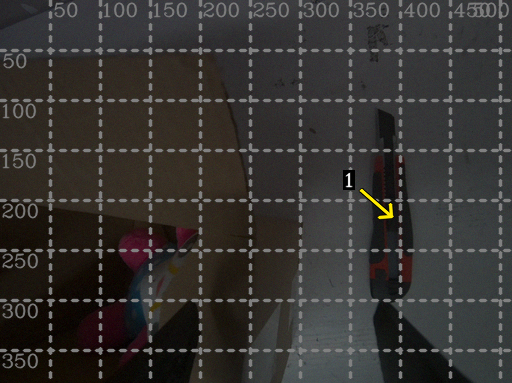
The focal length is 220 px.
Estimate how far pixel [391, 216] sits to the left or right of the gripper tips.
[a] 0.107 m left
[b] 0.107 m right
b
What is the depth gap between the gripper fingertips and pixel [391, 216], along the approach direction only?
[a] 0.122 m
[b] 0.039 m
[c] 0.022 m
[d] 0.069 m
a
